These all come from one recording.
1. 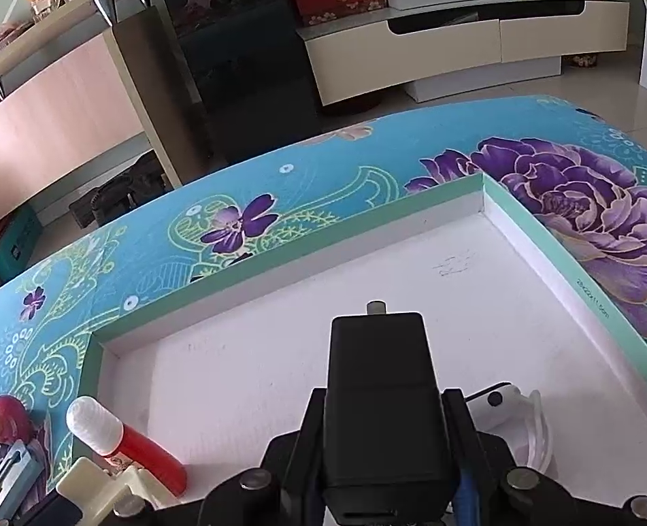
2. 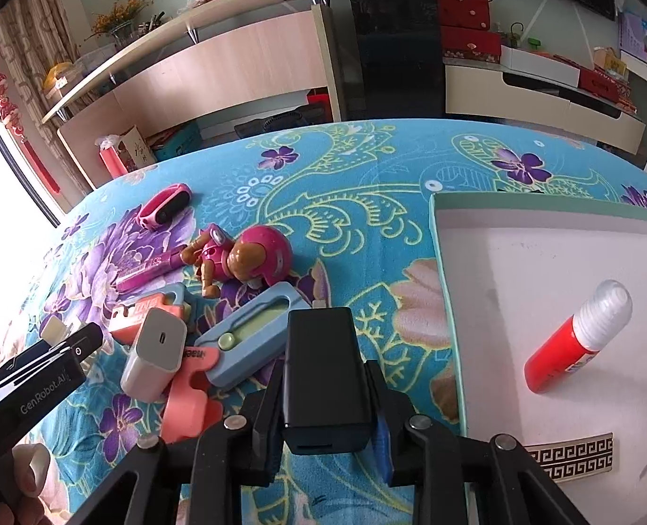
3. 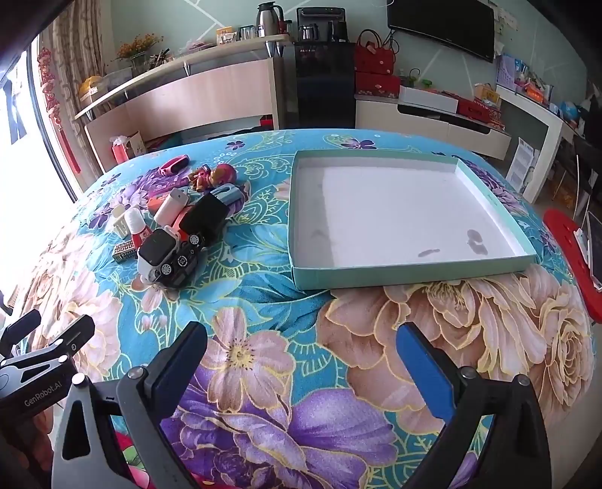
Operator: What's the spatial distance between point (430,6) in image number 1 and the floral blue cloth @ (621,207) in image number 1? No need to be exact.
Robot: Best guess: 48in.
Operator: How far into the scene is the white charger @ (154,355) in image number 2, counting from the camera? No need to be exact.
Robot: Around 5in.
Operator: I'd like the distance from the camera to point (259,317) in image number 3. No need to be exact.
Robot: Approximately 7in.
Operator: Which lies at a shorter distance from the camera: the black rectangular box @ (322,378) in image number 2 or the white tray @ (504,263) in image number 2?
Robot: The black rectangular box is the nearer one.
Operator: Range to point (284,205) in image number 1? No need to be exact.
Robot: Depth: 13in.
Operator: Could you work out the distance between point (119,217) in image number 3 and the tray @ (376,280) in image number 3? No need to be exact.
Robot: Straight line: 14in.
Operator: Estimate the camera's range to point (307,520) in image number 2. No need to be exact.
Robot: Approximately 4in.
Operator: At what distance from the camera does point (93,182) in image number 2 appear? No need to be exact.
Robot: I'd estimate 42in.
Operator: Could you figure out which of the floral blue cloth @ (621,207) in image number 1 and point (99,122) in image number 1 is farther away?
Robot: Point (99,122) in image number 1 lies farther out.
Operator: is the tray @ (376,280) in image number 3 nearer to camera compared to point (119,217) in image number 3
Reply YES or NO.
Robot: YES.
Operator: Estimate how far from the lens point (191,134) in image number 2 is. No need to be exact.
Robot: The depth is 58in.
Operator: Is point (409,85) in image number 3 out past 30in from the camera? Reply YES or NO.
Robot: YES.
